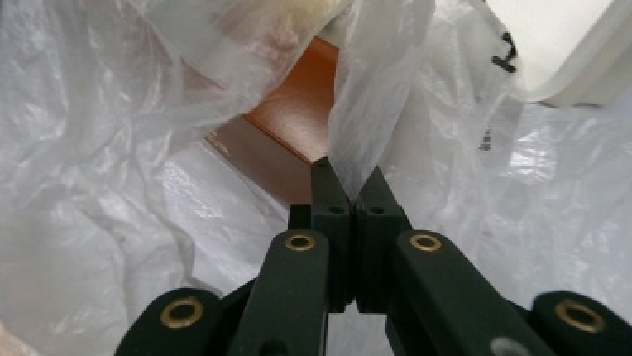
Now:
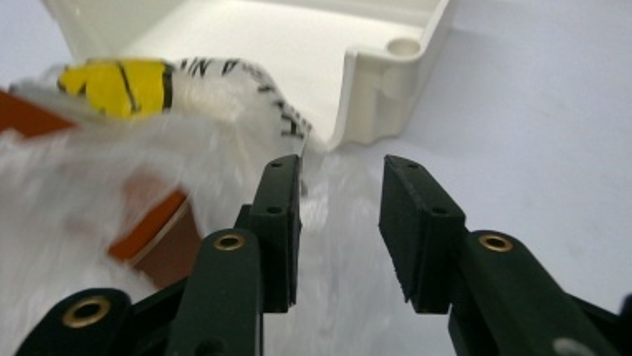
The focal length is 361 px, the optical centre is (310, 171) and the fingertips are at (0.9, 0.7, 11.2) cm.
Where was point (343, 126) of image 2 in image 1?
[569, 78]
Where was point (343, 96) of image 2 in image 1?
[587, 42]
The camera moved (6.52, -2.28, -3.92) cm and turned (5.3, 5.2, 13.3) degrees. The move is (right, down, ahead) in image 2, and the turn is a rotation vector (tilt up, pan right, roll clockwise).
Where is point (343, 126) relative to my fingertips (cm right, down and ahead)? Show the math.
In image 1: (569, 78)
Lens distortion: small
Without the rotation = (569, 78) rotated by (-5.3, -5.2, -13.3) degrees = (495, 68)
Shift in x = 495 - 343 = 152 px
Pixels from centre = 495 - 310 = 185 px
Depth = (focal length × move right - pixels from centre × move ahead) / shift = (361 × 6.52 - 185 × (-3.92)) / 152 = (2353.72 - (-725.2)) / 152 = 3078.92 / 152 = 20.3 cm
Right of the camera = (x - centre x) × depth / focal length = (343 - 310) × 20.3 / 361 = 1.9 cm
Down from the camera = (y - centre y) × depth / focal length = (126 - 171) × 20.3 / 361 = -2.5 cm
Offset = (right, down, depth) - fingertips = (1.9, -2.5, 20.3) - (0.9, 0.7, 11.2) = (1.0, -3.2, 9.1) cm
Between the fingers? no
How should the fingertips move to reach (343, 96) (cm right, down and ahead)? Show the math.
In image 1: (587, 42)
Lens distortion: small
Without the rotation = (587, 42) rotated by (-5.3, -5.2, -13.3) degrees = (501, 34)
Shift in x = 501 - 343 = 158 px
Pixels from centre = 501 - 310 = 191 px
Depth = (focal length × move right - pixels from centre × move ahead) / shift = (361 × 6.52 - 191 × (-3.92)) / 158 = (2353.72 - (-748.72)) / 158 = 3102.44 / 158 = 19.6 cm
Right of the camera = (x - centre x) × depth / focal length = (343 - 310) × 19.6 / 361 = 1.8 cm
Down from the camera = (y - centre y) × depth / focal length = (96 - 171) × 19.6 / 361 = -4.1 cm
Offset = (right, down, depth) - fingertips = (1.8, -4.1, 19.6) - (0.9, 0.7, 11.2) = (0.9, -4.8, 8.4) cm
Between the fingers? no
